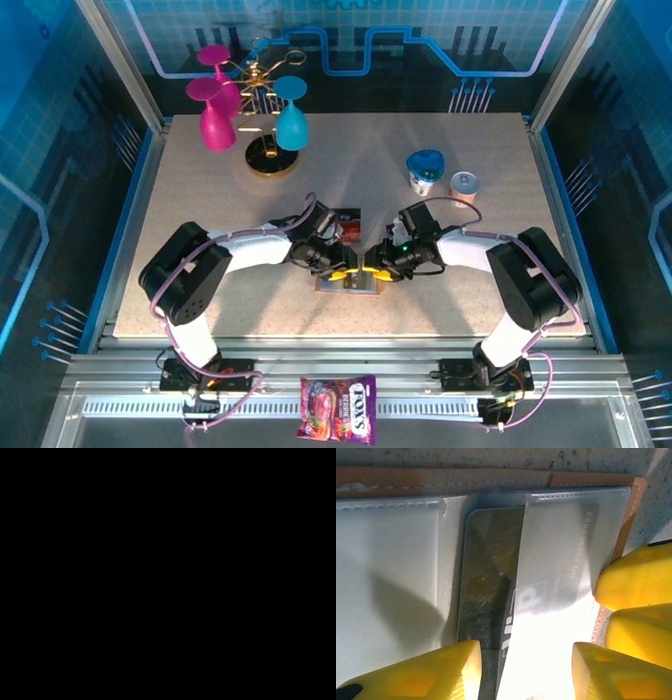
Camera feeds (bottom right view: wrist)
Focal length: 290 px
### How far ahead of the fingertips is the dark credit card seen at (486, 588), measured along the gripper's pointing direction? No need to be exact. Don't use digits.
one centimetre

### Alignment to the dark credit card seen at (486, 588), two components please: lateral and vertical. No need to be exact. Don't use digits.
one centimetre to the left, then two centimetres up

